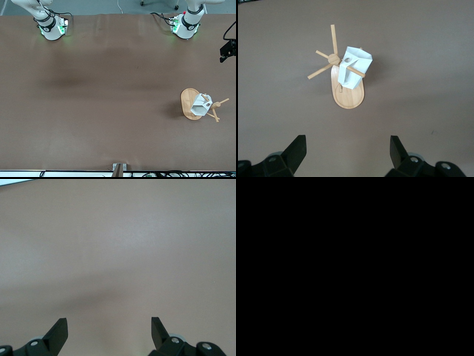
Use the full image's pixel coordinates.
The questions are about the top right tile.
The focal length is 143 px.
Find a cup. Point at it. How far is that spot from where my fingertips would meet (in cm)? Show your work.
Where the fingertips would meet: pixel (348, 144), depth ≈ 16.4 cm
Cup: pixel (356, 67), depth ≈ 38.2 cm
Forward = object depth − fingertip depth = 38.2 − 16.4 = 21.8 cm
Right of the fingertips ≈ 1.0 cm
Down from the fingertips ≈ -12.3 cm
Straight-line distance = √(forward² + right² + down²) = √(21.8² + 1.0² + (-12.3)²) = 25.1 cm
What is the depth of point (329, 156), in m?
0.67
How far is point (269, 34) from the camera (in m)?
0.62
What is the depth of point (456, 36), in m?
0.61
